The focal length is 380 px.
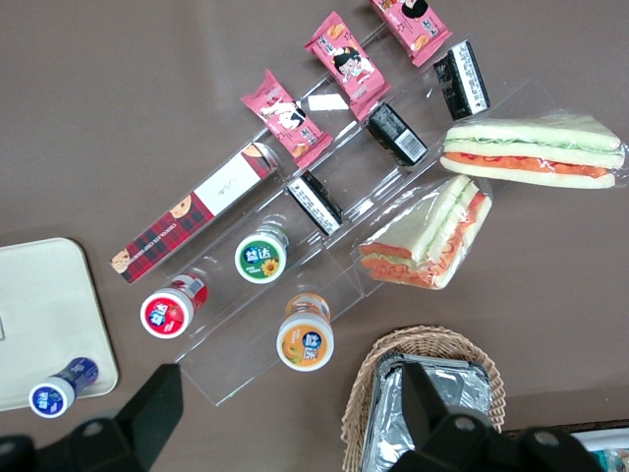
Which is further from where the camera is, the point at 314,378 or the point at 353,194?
the point at 314,378

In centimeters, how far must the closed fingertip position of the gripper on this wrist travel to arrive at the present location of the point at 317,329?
20.7

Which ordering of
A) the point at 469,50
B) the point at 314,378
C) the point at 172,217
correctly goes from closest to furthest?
the point at 469,50
the point at 172,217
the point at 314,378

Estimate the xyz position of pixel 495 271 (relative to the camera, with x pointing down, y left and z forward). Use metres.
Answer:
(0.055, -0.273, 0.581)

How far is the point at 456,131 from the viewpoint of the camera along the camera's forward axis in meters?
0.38

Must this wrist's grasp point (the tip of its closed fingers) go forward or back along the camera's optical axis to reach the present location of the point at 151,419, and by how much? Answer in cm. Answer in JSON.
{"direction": "back", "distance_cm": 4.1}

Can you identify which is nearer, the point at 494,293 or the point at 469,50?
the point at 469,50

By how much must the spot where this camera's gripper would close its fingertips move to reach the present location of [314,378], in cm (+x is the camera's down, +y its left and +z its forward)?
(17.7, -0.2, 46.1)

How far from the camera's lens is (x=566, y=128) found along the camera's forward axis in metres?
0.33

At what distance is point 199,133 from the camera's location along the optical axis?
1.814 ft

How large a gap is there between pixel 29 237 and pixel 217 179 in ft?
1.18

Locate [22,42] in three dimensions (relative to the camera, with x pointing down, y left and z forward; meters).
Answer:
(-0.276, 0.423, 0.536)

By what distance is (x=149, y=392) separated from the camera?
11.6cm

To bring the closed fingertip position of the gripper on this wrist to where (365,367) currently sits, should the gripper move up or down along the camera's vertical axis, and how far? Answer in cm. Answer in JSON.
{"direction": "down", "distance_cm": 13.9}

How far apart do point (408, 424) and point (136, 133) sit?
0.56 meters

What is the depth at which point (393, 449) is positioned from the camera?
57.7 centimetres

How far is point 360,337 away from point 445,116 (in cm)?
35.9

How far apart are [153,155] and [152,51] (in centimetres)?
14.6

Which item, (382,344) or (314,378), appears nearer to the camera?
(382,344)

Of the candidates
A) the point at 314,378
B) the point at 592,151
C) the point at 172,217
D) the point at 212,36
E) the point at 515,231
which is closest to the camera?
the point at 592,151

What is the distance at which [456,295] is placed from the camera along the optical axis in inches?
23.18

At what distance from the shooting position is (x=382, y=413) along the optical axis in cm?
54.7

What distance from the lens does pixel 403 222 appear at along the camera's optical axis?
0.38 meters

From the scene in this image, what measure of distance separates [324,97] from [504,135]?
271mm

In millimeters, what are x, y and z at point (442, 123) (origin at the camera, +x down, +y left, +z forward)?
(-163, -179, 544)

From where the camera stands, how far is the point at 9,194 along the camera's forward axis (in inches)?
22.55

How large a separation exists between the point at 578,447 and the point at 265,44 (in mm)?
564
